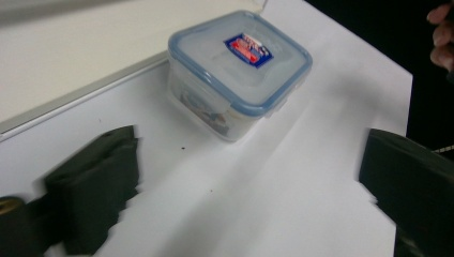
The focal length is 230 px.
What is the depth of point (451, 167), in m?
0.062
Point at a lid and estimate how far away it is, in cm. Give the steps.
Pixel: (250, 61)
Edge pixels: (203, 23), (286, 93)
Apparent span = sqrt((286 - 203)^2 + (93 - 23)^2) = 109 px
Actual span: about 8.9 cm
Distance from the camera = focal length * actual span / apparent span = 230 * 8.9 / 109 = 18.8 cm
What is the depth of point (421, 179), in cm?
6.3
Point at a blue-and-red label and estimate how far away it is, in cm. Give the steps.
Pixel: (246, 47)
Edge pixels: (233, 37), (266, 62)
Apparent span = sqrt((266 - 233)^2 + (62 - 37)^2) = 41 px
Actual span: about 3.5 cm
Distance from the camera = focal length * actual span / apparent span = 230 * 3.5 / 41 = 19.6 cm
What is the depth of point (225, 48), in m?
0.181
